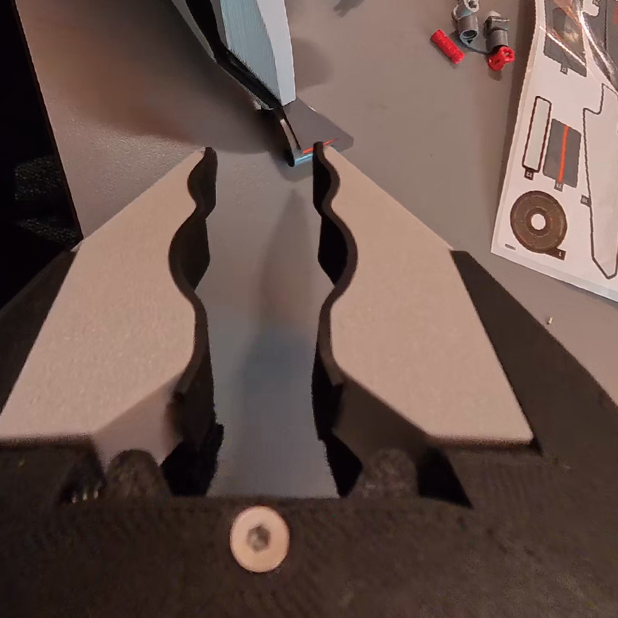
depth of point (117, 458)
approx. 6.3 cm
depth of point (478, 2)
approx. 18.9 cm
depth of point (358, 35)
approx. 17.4 cm
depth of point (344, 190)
approx. 10.9 cm
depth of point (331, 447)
approx. 15.7 cm
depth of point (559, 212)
approx. 19.7 cm
